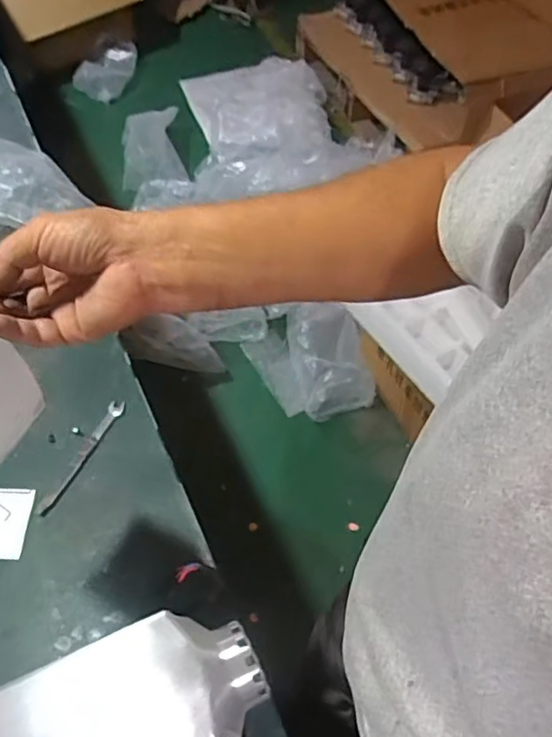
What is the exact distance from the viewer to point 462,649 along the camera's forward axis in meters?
0.265

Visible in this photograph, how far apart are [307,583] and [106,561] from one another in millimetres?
819

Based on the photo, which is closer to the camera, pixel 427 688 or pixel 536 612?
pixel 536 612

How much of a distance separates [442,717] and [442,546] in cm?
11.2

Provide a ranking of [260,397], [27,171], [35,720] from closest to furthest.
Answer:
[35,720]
[27,171]
[260,397]

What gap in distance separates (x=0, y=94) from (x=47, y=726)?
1428mm

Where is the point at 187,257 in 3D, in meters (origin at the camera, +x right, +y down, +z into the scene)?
(-0.060, -0.068, 0.414)

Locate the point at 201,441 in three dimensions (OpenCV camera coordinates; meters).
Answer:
(-0.214, 0.221, 1.678)

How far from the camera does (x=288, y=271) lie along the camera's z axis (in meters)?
0.427

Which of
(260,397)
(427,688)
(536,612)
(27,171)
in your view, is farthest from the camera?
(260,397)

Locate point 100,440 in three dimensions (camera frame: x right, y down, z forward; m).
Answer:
(-0.264, 0.114, 0.886)

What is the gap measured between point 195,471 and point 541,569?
4.730 ft

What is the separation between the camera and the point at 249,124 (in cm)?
242.8

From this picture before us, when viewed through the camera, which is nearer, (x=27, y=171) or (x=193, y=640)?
(x=193, y=640)

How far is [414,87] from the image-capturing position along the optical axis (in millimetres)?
2396

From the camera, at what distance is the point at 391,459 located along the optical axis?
5.374 ft

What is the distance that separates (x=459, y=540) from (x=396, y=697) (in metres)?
0.139

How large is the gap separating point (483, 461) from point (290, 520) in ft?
4.440

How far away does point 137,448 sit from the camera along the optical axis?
0.876 meters

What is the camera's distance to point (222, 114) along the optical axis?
2.507 metres

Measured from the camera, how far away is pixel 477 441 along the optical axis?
0.884 feet

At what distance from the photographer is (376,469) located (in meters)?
1.620

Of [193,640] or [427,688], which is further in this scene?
[193,640]
